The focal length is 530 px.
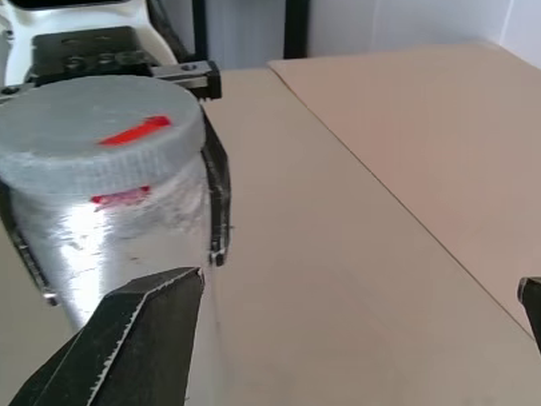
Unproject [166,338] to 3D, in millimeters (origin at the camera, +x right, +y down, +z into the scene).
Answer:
(-16, 21, 84)

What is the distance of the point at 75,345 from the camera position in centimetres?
6.9

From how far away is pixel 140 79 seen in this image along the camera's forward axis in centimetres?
14.9

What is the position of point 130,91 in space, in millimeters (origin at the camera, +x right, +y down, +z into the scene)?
(-36, -29, 143)

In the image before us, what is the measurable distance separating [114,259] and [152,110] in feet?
0.125

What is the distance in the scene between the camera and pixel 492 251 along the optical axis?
42.2 centimetres

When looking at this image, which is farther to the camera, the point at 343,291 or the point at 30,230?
the point at 343,291

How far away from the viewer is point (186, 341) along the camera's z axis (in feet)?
0.320

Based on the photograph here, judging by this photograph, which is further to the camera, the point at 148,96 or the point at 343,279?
the point at 343,279

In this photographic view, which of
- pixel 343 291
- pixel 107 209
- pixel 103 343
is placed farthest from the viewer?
pixel 343 291

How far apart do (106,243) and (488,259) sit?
357mm

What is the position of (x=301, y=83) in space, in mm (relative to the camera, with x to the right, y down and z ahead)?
(42, -156, 702)

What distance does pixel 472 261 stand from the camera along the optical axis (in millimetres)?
411

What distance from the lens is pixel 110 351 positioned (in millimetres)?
67

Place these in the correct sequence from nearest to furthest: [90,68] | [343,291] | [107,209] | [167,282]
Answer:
[167,282] → [107,209] → [90,68] → [343,291]

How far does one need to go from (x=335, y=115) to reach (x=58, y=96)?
50.5 centimetres

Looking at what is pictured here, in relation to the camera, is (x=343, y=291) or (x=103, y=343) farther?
(x=343, y=291)

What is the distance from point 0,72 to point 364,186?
0.329 meters

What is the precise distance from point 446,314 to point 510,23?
0.652 metres

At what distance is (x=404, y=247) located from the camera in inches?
16.68

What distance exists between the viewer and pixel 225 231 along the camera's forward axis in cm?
16.8

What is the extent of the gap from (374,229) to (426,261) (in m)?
0.054

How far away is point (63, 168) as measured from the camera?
119mm
